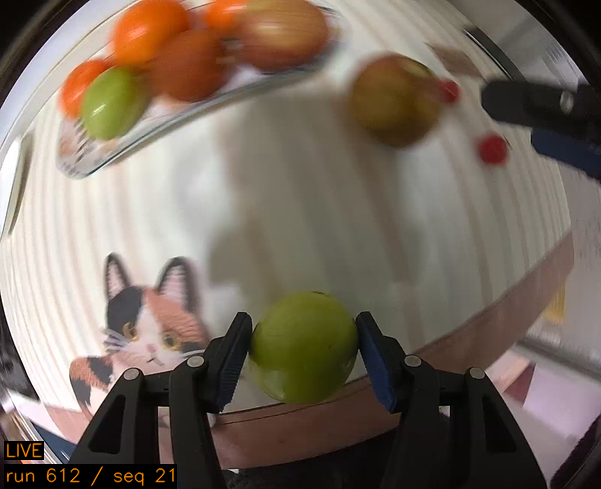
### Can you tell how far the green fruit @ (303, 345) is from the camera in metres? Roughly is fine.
Approx. 0.09 m

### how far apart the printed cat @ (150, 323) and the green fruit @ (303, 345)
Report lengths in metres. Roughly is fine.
Approx. 0.13 m

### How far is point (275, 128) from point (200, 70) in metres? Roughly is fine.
Approx. 0.07 m

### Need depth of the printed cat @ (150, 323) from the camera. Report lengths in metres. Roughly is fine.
Approx. 0.14 m

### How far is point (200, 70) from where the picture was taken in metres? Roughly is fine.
Approx. 0.10 m

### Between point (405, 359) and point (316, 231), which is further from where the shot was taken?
Point (316, 231)

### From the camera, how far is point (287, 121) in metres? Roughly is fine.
Approx. 0.14 m

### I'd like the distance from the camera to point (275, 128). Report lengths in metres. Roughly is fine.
Approx. 0.14 m

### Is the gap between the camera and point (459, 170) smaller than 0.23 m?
Yep

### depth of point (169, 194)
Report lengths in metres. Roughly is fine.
Approx. 0.14 m

